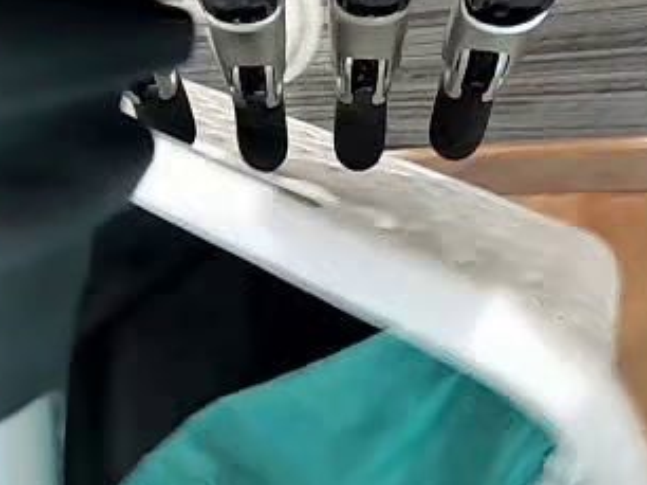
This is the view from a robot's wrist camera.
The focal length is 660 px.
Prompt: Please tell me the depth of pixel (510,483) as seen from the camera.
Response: Approx. 0.195 m.

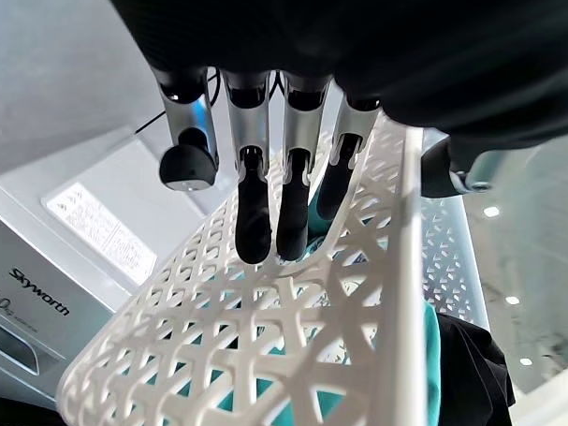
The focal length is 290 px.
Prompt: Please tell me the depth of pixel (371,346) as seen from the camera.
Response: Approx. 0.067 m.

